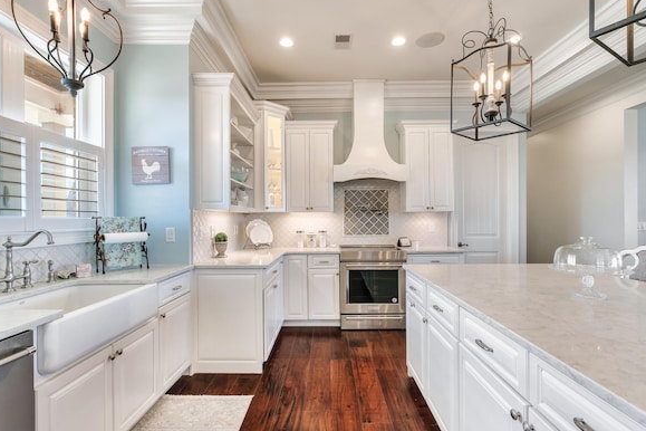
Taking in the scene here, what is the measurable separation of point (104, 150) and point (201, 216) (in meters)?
0.89

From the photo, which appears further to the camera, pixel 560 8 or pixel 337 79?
pixel 337 79

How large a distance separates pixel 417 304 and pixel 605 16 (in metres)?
3.04

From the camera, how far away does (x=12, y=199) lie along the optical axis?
1.70 meters

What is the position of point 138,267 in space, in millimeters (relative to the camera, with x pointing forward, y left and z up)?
(2303, 1409, -400)

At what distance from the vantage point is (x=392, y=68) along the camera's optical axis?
370 centimetres

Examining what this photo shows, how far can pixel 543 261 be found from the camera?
5334 mm

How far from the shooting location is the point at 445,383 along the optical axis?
157 centimetres

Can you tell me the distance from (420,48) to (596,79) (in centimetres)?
234

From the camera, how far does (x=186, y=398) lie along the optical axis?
2.16 metres

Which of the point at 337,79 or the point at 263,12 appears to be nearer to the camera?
the point at 263,12

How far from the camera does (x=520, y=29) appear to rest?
301cm

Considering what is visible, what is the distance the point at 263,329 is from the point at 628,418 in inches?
90.6

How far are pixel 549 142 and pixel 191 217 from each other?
5.89 metres

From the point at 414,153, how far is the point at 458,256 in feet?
4.61

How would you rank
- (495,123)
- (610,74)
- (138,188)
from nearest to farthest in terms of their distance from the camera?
(495,123), (138,188), (610,74)

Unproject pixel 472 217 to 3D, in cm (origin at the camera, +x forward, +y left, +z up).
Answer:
(418, -208, -3)

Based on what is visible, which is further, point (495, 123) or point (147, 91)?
point (147, 91)

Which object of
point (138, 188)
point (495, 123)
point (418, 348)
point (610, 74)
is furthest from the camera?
point (610, 74)

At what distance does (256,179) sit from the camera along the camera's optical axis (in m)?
3.69

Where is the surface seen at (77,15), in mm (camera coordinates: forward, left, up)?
(2159, 1722, 1401)

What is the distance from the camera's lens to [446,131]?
391cm

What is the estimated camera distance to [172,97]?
2.55 m
